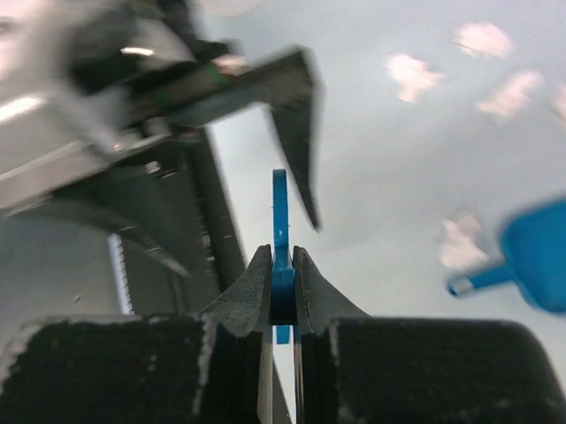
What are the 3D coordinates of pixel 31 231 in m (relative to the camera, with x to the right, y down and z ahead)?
(-0.364, 0.025, 0.487)

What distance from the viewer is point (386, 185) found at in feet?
1.44

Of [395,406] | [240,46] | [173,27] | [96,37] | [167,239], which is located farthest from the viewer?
[240,46]

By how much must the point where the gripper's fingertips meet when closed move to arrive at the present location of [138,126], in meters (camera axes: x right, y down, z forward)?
(-0.070, -0.059, 0.015)

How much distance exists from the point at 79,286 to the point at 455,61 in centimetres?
59.1

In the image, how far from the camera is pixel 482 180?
0.42 m

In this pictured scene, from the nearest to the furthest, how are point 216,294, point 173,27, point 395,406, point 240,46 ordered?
point 395,406, point 173,27, point 216,294, point 240,46

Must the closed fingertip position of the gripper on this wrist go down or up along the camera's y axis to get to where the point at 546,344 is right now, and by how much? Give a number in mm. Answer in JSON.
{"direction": "down", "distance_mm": 123}

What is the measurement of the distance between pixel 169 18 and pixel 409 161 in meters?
0.36

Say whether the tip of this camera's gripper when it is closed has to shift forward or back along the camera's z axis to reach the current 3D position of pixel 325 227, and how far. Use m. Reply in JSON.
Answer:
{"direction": "forward", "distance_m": 0.285}

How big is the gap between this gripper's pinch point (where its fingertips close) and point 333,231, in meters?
0.29

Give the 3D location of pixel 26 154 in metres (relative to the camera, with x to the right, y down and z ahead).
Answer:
(-0.064, -0.015, 0.084)

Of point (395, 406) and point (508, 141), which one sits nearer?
point (395, 406)

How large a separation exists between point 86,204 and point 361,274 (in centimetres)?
32.3

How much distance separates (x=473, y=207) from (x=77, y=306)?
0.52 m

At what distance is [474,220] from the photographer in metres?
0.41

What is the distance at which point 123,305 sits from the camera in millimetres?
440

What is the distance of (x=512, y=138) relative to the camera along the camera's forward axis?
430mm

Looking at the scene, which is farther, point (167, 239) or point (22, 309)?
point (22, 309)

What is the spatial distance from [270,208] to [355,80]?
0.22 m

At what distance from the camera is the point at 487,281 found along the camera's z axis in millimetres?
384

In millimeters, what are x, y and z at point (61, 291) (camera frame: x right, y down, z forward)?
(-302, 103, 458)

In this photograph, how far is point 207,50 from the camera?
135 mm

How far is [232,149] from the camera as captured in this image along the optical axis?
1.577ft

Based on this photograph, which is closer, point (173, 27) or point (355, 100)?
point (173, 27)

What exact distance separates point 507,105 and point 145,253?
508mm

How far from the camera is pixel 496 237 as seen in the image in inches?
15.87
